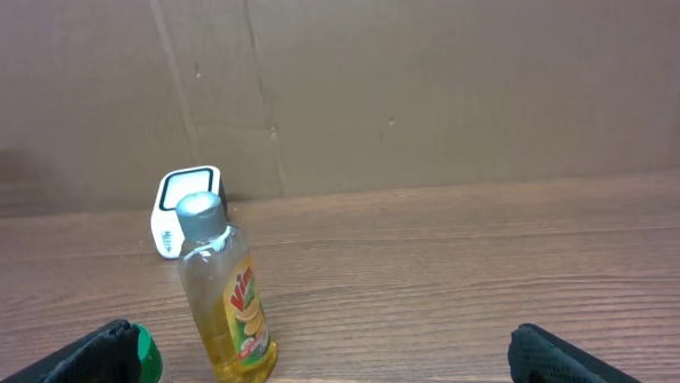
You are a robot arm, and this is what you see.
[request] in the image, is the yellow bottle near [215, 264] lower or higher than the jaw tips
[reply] Higher.
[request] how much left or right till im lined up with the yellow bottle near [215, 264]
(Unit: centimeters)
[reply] Left by 8.3 cm.
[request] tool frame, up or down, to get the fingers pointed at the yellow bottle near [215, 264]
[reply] Down.
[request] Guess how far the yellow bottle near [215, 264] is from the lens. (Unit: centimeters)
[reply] 25.9 cm.
